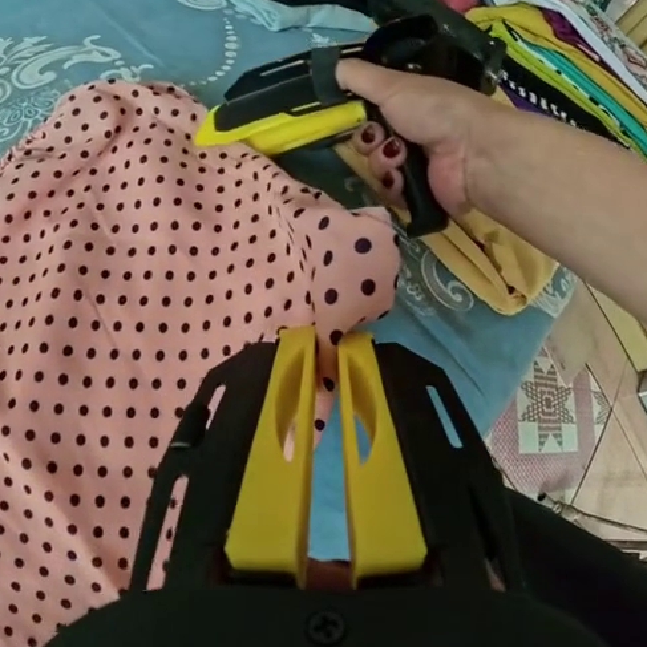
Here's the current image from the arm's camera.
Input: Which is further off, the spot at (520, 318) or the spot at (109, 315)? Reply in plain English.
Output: The spot at (520, 318).
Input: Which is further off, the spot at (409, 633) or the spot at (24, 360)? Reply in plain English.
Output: The spot at (24, 360).
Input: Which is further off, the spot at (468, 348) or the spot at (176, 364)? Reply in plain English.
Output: The spot at (468, 348).
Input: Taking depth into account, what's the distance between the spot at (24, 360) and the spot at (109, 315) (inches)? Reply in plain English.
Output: Looks like 3.4 inches.
